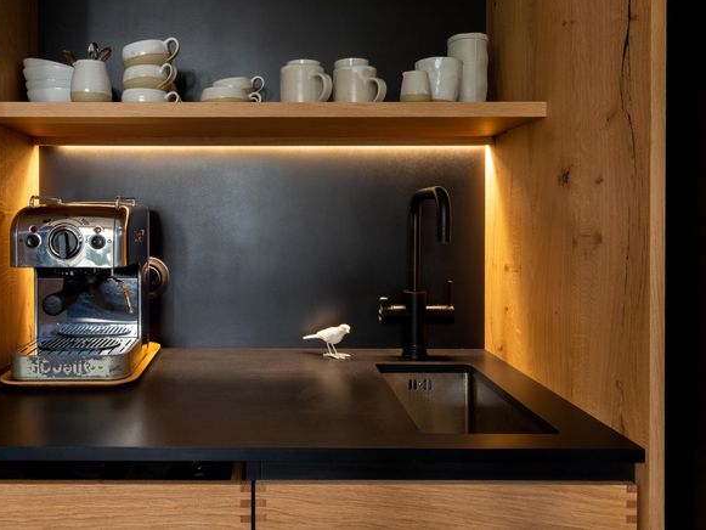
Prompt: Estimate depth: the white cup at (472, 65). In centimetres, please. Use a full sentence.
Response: From the lens, the white cup at (472, 65) is about 165.3 centimetres away.

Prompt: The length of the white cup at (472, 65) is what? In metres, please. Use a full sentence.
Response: The real-world length of the white cup at (472, 65) comes to approximately 0.139 metres.

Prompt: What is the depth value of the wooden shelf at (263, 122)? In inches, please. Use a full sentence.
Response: Measured from the camera, the wooden shelf at (263, 122) is 63.9 inches away.

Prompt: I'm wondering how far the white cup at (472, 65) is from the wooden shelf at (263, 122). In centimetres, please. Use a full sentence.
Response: The straight-line distance between the wooden shelf at (263, 122) and the white cup at (472, 65) is 44.9 centimetres.

